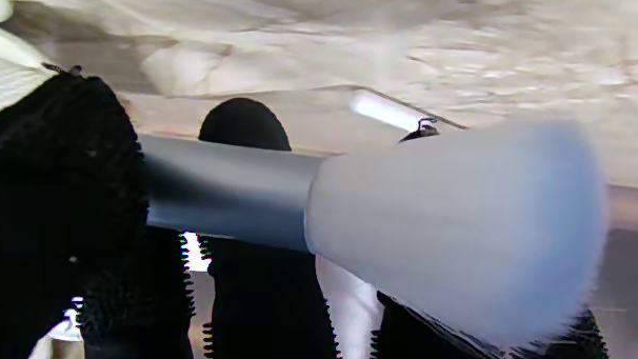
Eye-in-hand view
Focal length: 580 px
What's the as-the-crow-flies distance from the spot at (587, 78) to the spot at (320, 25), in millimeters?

About 94 mm, straight-line.

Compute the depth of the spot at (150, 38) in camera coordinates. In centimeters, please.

Close to 23.5 cm.

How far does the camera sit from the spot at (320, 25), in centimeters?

The depth is 18.9 cm.

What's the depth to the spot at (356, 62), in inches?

It's roughly 8.7 in from the lens.

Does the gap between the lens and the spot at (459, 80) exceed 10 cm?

Yep.

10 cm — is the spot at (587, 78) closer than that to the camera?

Nope.

